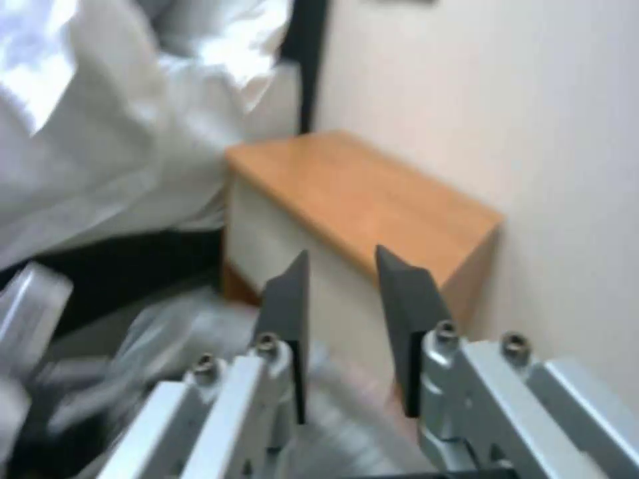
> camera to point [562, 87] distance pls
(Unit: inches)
Close to 19.7 in.
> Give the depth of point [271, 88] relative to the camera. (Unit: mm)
693 mm from the camera.
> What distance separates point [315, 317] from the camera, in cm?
48.9 cm from the camera.
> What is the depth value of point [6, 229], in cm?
The camera is 38.9 cm from point [6, 229].
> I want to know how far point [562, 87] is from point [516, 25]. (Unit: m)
Just about 0.103 m.
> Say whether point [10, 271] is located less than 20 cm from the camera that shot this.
No.
